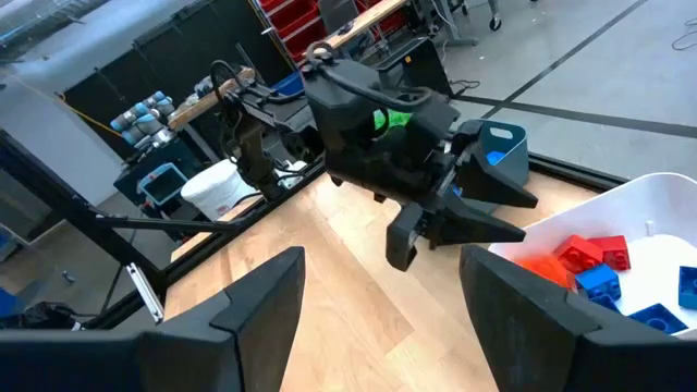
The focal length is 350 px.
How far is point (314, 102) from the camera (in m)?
0.301
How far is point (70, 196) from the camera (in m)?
0.726
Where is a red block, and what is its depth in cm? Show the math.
Position in the image: (579, 255)
Endpoints: (566, 268), (590, 244)
Size in the image = √((590 - 566)² + (268 - 244)²) = 34 px
Physical size ≈ 3.4 cm
Depth = focal length × physical size / size in the image = 350 × 3.4 / 34 = 35.0 cm
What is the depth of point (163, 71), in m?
4.099
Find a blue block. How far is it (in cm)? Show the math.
Position in the image: (599, 281)
Endpoints: (598, 266), (598, 296)
Size in the image = 296 - 266 = 30 px
Physical size ≈ 3.0 cm
Depth = focal length × physical size / size in the image = 350 × 3.0 / 30 = 35.0 cm
